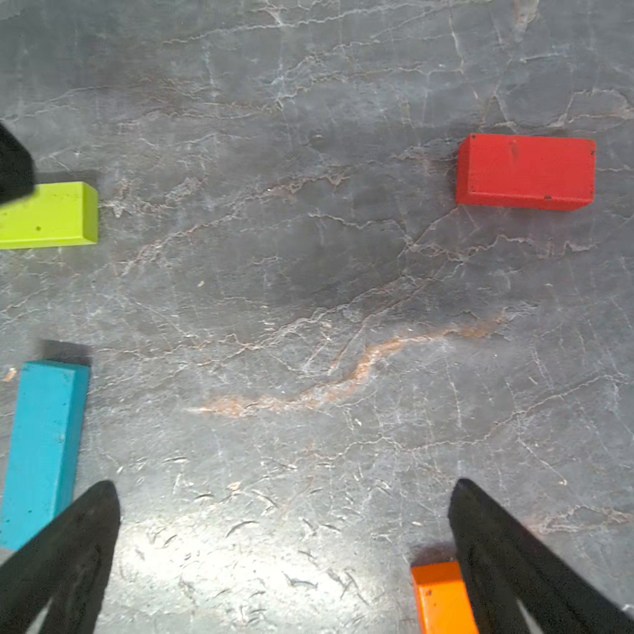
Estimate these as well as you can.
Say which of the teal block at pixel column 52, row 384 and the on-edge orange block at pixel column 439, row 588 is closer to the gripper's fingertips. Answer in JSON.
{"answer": "on-edge orange block"}
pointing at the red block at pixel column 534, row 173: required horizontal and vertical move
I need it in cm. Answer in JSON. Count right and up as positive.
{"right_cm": 12.3, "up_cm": 6.5}
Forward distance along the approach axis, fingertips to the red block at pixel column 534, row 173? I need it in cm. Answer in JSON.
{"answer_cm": 12.5}
